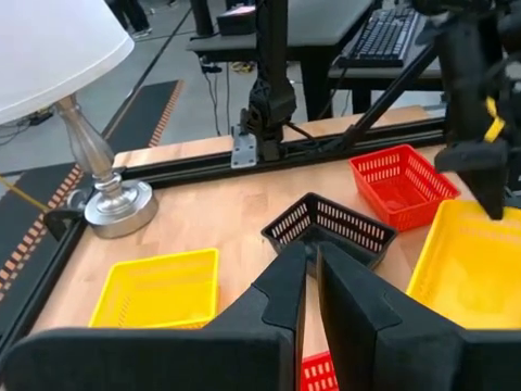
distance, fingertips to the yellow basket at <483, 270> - 0.361 meters
